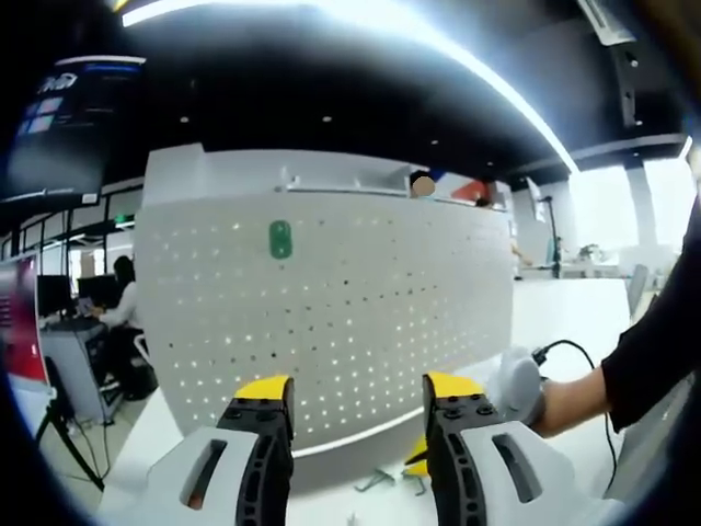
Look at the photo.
Operator: What's the distance from my viewpoint to the pegboard at 362,296, in cm?
Robot: 30.6
Operator: which one is more distant point 451,192 or point 158,239
Robot: point 451,192
Operator: Report the depth value at point 502,168. Give it in cm.
Robot: 352.5
Operator: How far is point 192,263 from me, looking through this camera, in cm?
Robot: 21.6
Operator: Tell me the distance from the viewpoint to point 181,377. Give it in cm.
Robot: 20.2
Operator: Need depth of point 359,233 from the camera. Give it in cm.
Robot: 30.4
Operator: Check: point 248,361 nearer than 39 centimetres to camera?
Robot: yes
